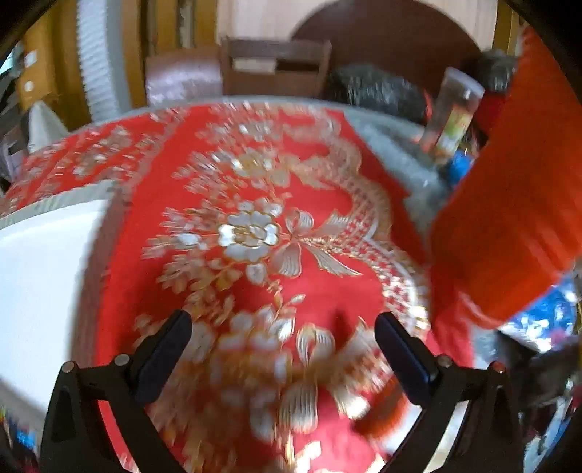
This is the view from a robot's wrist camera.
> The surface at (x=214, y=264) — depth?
160 mm.
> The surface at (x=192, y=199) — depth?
200 mm.
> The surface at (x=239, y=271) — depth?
159 mm.
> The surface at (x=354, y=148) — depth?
286 mm.
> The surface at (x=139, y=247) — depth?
163 mm.
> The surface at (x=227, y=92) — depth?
628 mm.
